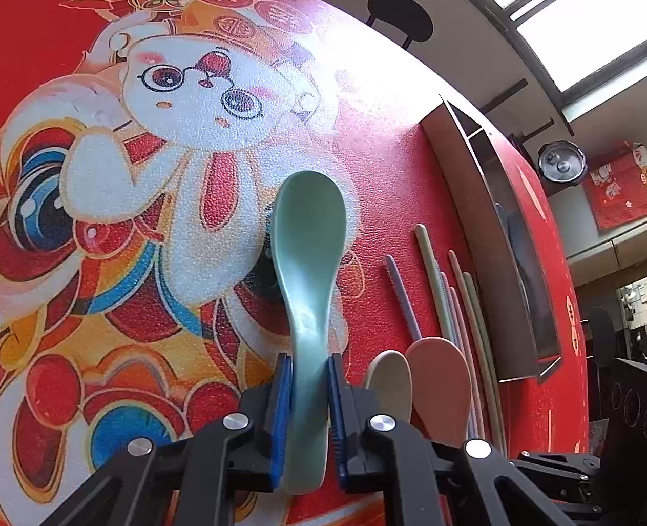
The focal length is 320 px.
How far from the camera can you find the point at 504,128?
1.354m

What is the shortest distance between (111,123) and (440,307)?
225 mm

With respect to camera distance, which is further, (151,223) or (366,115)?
(366,115)

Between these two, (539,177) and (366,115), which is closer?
(366,115)

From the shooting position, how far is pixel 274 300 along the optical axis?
0.462 feet

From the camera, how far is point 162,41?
6.23 inches

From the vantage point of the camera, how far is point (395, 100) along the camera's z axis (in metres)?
0.297

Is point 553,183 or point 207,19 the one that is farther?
point 553,183

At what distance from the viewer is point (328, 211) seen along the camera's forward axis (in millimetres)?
149

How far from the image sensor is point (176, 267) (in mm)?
121

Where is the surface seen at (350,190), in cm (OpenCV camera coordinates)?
(1.7, -4.6, 19.7)

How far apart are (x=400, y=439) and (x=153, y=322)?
0.096 metres

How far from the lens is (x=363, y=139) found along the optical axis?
0.230 m

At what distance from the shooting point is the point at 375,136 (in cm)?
24.2

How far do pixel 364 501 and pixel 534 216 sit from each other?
1.783 feet

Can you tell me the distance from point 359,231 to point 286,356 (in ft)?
0.324

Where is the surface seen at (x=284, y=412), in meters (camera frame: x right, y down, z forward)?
(-0.012, 0.045, 0.087)
